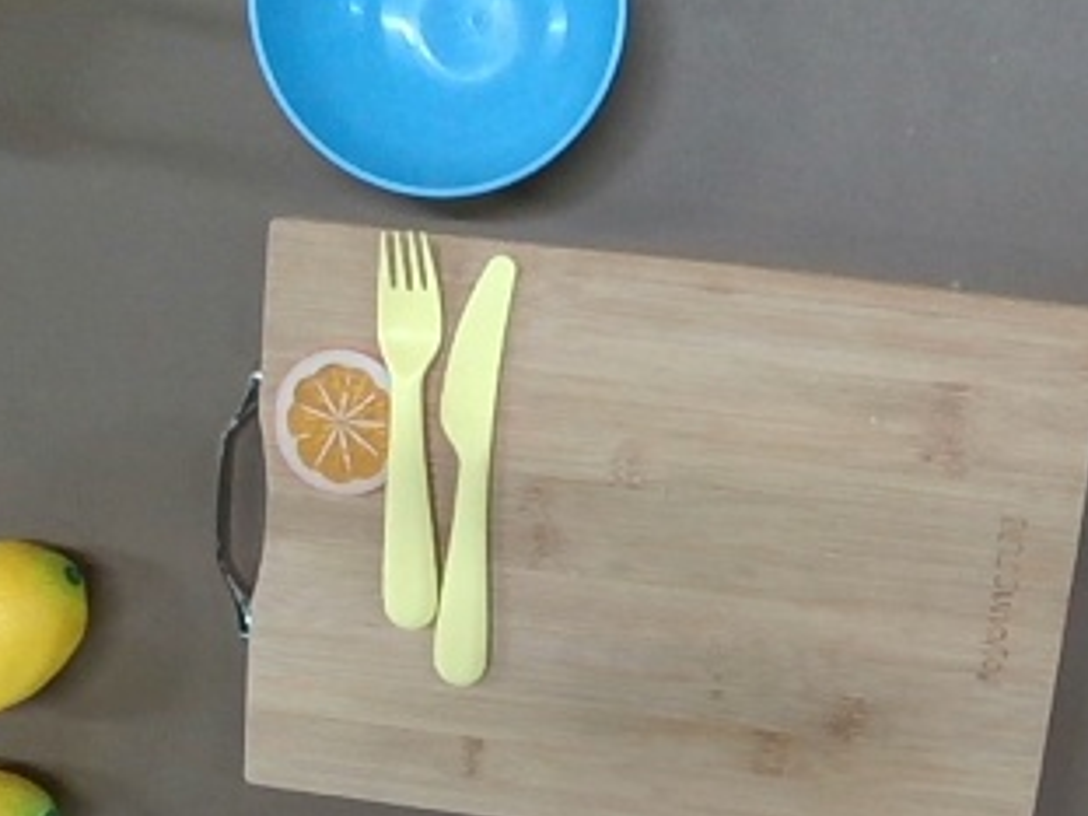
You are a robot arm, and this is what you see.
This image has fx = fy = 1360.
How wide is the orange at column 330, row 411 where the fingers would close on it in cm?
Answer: 4.6 cm
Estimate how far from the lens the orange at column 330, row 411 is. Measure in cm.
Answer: 53.7 cm
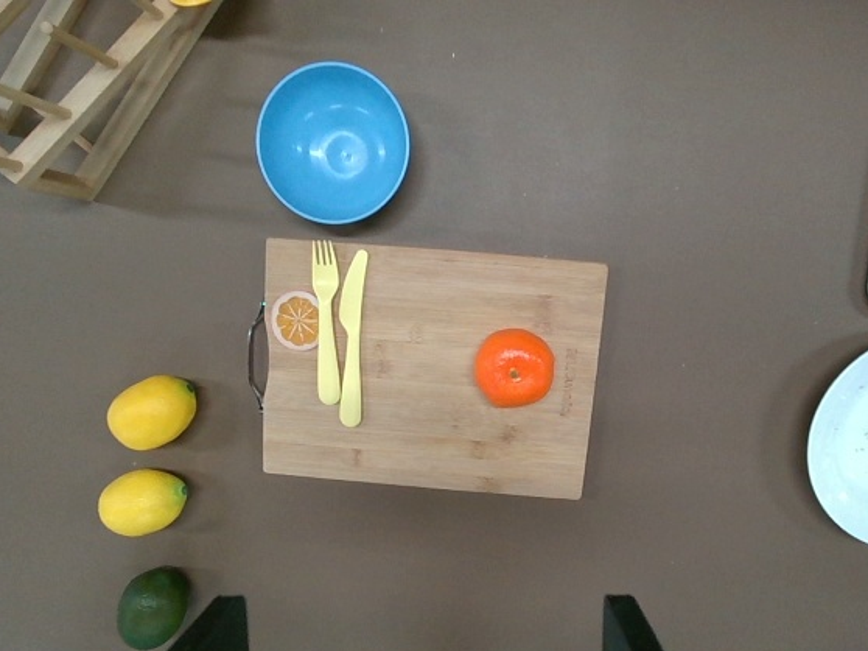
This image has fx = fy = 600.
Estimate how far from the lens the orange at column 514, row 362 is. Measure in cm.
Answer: 53.1 cm
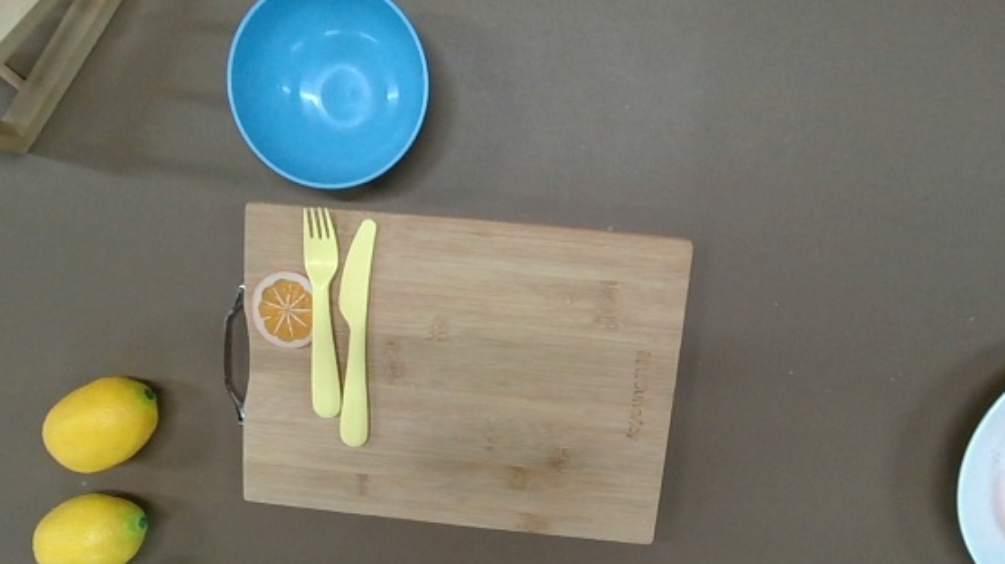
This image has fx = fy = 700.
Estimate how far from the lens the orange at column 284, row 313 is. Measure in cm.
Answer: 52.5 cm
